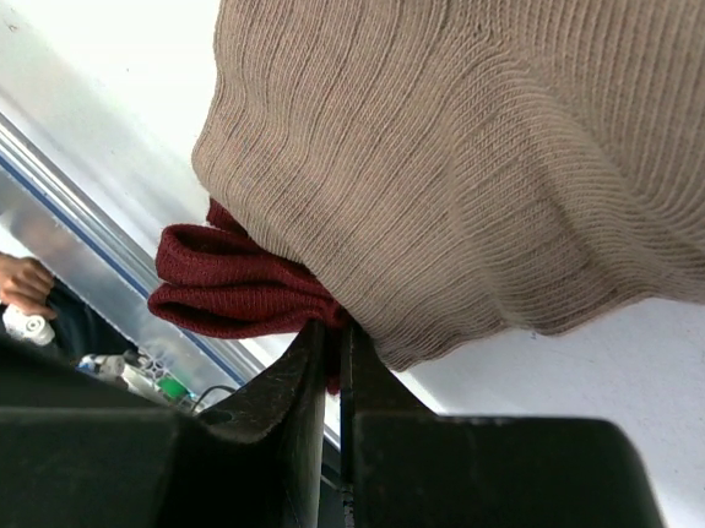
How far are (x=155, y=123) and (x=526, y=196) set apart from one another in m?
0.116

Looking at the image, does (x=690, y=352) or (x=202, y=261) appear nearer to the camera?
(x=690, y=352)

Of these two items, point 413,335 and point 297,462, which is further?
point 413,335

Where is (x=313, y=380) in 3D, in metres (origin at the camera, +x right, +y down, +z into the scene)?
(-0.008, 0.023, 0.097)

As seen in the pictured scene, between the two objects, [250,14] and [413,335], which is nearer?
[250,14]

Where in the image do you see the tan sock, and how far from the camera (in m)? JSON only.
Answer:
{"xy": [504, 159], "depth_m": 0.069}

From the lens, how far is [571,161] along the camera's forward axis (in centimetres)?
6.3

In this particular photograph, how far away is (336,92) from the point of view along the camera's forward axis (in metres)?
0.080

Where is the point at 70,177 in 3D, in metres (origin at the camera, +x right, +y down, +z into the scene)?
(-0.149, -0.046, 0.254)

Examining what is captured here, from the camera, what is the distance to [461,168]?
0.245 ft

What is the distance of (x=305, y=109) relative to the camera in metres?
0.086

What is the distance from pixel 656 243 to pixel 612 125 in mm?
18

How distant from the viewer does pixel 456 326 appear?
0.103 metres

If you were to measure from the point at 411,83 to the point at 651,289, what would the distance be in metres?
0.046

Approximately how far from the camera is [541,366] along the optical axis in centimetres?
11.1

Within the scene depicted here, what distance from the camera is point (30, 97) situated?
0.199 m

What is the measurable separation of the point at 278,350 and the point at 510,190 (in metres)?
0.197

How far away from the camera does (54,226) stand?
0.364 m
